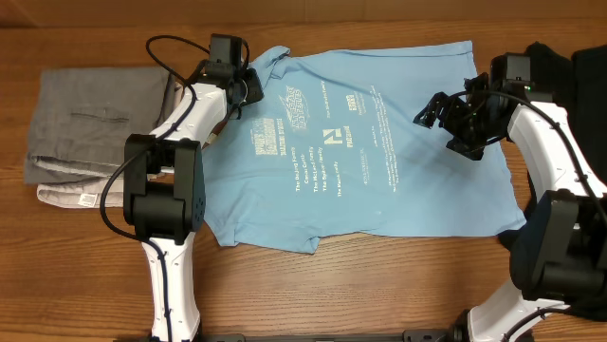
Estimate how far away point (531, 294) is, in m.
0.497
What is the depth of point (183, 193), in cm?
55.0
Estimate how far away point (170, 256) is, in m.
0.589
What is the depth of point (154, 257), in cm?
59.4
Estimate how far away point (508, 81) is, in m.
0.676
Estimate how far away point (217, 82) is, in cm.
71.3
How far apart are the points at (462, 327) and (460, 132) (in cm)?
33.0
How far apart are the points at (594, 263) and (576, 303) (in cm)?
5.7
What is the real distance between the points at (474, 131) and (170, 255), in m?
0.530
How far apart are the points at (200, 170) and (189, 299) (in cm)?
22.4
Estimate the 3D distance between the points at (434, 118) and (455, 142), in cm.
6.0
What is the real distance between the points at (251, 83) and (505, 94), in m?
0.486
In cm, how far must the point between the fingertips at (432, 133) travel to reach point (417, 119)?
5.3
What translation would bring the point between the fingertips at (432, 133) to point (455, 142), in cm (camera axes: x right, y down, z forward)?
2.0, 2.3, -8.0
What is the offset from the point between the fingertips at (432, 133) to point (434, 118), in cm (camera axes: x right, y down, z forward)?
-2.1, -2.0, -9.0
